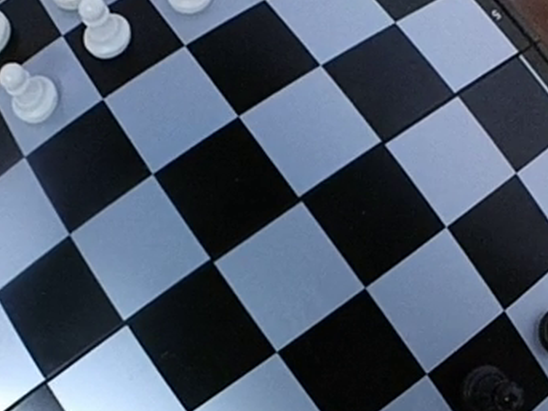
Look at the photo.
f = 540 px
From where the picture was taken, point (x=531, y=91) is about 0.171 m away.
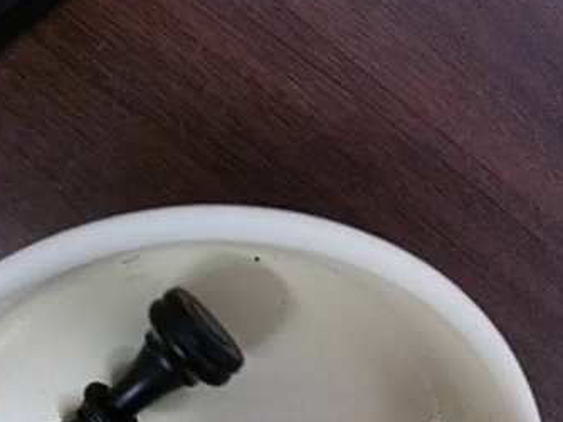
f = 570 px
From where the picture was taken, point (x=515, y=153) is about 0.130 m away.
